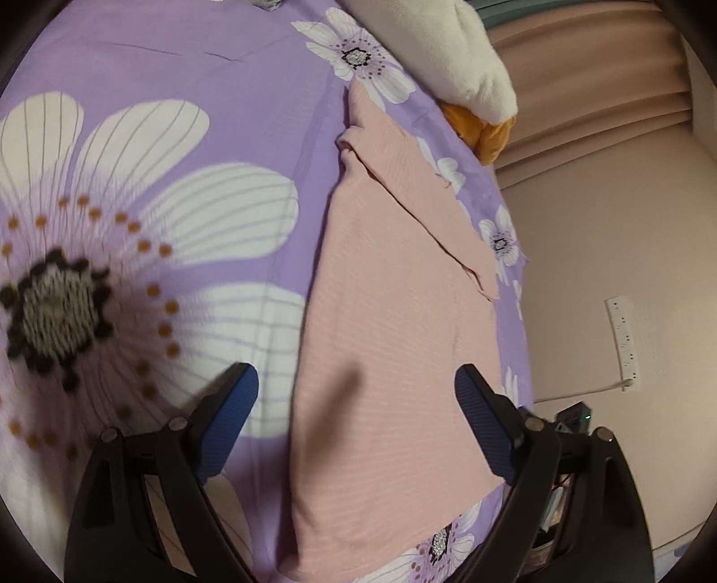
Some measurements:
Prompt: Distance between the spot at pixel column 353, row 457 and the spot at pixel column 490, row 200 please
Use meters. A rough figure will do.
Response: 0.65

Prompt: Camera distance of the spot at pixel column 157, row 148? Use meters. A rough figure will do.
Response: 0.09

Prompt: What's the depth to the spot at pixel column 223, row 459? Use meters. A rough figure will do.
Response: 0.07

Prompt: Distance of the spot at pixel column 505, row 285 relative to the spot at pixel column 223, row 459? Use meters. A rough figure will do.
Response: 0.78

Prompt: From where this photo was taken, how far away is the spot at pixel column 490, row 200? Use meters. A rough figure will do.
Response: 0.59

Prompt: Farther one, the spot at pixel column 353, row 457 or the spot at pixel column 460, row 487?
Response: spot at pixel column 460, row 487

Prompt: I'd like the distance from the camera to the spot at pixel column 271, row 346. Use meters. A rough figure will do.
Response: 0.12

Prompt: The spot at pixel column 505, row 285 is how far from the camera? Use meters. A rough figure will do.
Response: 0.70

